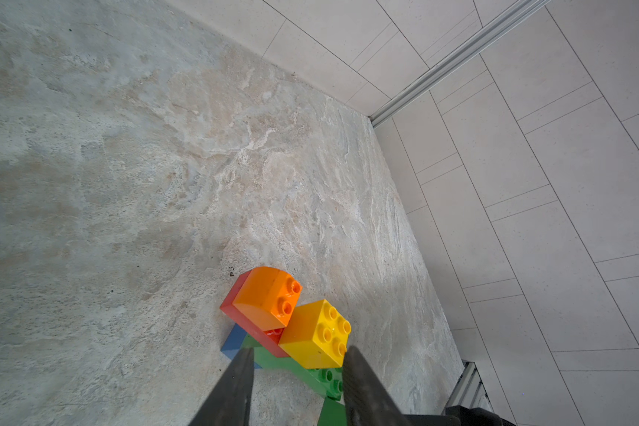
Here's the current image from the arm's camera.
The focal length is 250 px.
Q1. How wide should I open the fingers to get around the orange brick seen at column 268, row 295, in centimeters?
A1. 3.9 cm.

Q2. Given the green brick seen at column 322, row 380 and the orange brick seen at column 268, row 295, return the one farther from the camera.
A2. The green brick.

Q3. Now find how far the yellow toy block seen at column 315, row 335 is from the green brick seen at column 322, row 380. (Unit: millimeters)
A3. 65 mm.

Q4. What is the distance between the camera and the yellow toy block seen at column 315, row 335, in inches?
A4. 6.5 in.

